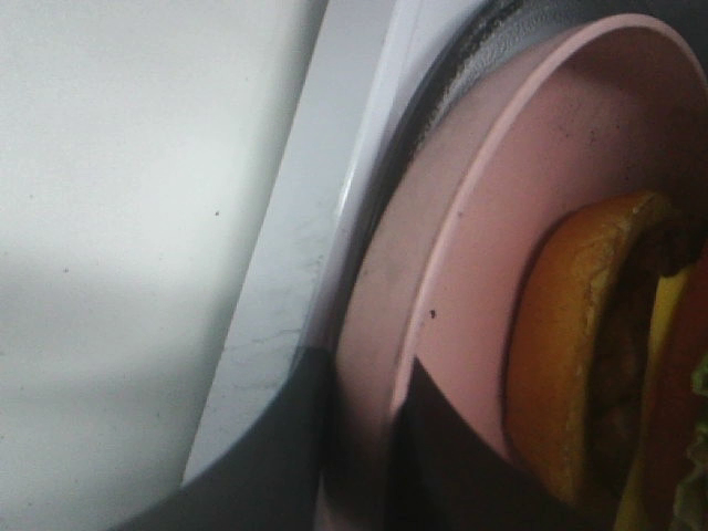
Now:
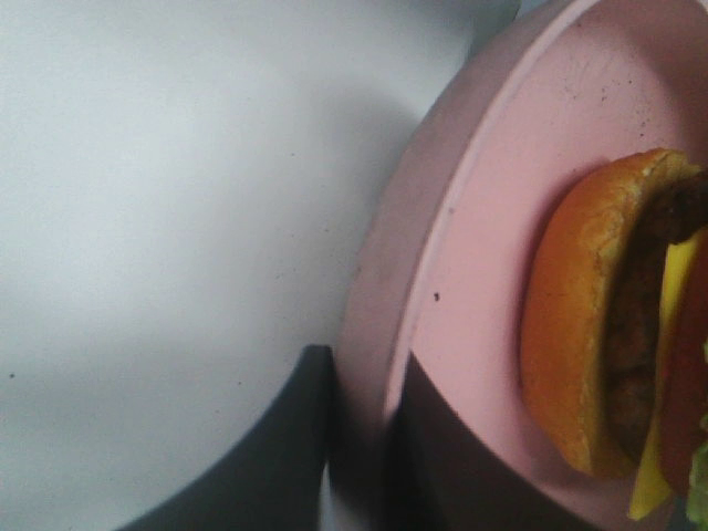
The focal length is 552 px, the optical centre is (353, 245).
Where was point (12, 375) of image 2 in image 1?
out of view
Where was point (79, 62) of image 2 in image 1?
out of view
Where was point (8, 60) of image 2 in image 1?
out of view
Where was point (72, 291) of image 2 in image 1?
out of view
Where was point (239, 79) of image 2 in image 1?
out of view
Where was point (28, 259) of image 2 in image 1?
out of view
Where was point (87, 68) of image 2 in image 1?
out of view
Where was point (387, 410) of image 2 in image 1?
moved
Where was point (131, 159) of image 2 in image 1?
out of view
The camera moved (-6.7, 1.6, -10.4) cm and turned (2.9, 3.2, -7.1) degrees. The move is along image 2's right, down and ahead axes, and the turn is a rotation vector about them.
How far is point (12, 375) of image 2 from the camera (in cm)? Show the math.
Match in image 1: out of view, so can't triangulate
Depth: about 16.1 cm
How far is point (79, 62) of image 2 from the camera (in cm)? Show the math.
Match in image 1: out of view, so can't triangulate
Depth: about 15.8 cm
